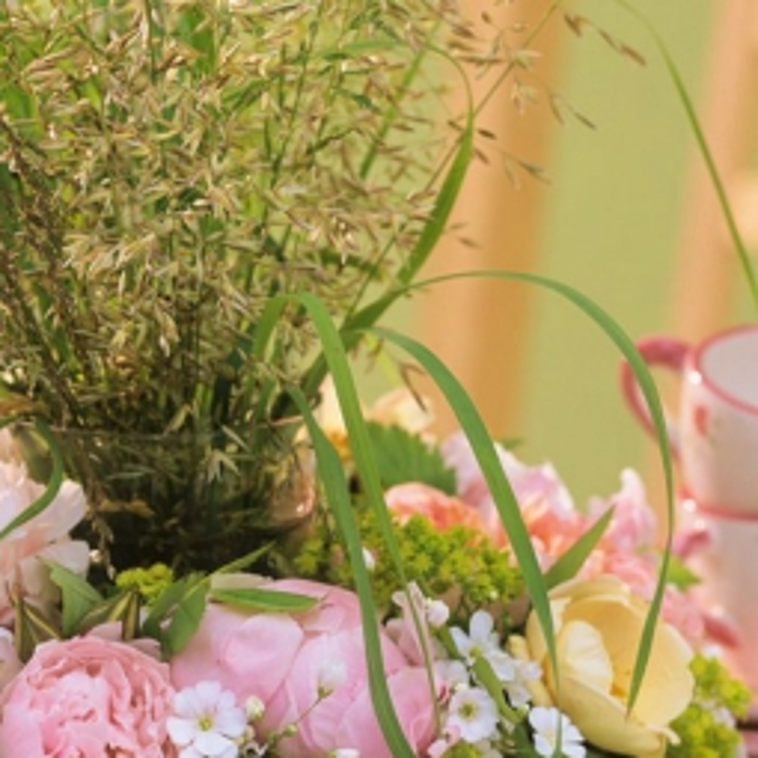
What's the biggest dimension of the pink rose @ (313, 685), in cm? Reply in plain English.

That's around 9.0 cm.

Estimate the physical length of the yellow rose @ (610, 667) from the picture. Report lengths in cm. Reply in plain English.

7.4 cm, roughly.

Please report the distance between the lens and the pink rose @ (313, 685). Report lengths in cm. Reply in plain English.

105.5 cm.

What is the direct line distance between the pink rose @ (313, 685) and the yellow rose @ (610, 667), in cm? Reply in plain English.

13.7 cm or so.

